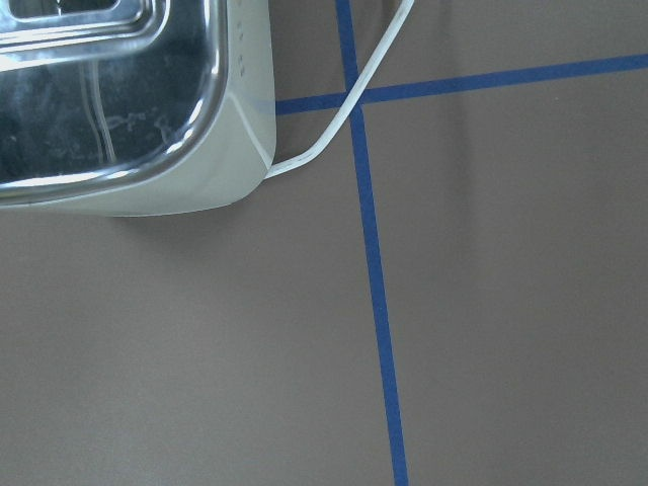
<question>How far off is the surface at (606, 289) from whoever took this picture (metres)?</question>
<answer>~0.334 metres</answer>
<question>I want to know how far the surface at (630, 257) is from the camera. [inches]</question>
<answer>~13.1 inches</answer>
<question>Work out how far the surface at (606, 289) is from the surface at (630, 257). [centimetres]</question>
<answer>~2.8 centimetres</answer>
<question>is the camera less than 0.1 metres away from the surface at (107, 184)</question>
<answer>no</answer>
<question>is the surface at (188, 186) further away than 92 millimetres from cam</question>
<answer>yes</answer>
